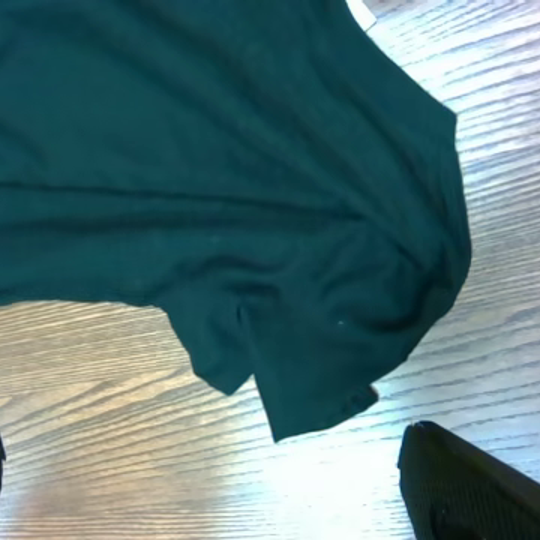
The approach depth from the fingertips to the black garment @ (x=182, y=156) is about 28 cm.
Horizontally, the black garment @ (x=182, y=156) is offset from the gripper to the left.
